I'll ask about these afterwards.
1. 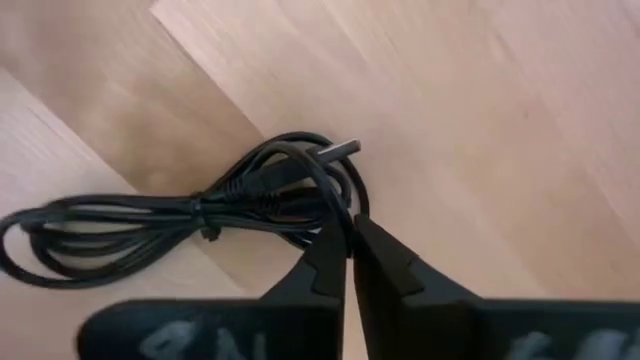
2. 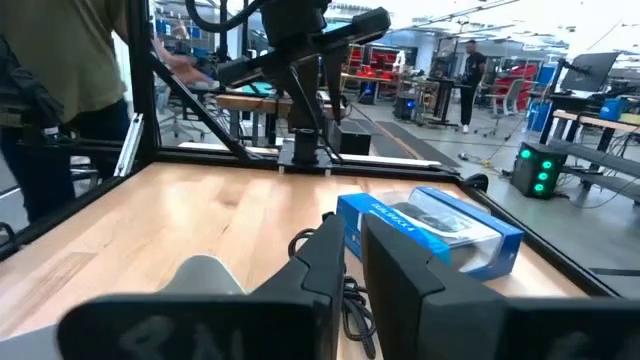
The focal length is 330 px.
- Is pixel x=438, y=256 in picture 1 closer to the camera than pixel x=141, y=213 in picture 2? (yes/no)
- yes
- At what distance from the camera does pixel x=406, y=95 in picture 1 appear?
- about 0.131 m
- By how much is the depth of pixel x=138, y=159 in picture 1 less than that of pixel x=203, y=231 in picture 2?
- 0.364 m
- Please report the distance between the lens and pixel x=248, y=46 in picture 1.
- about 0.120 m
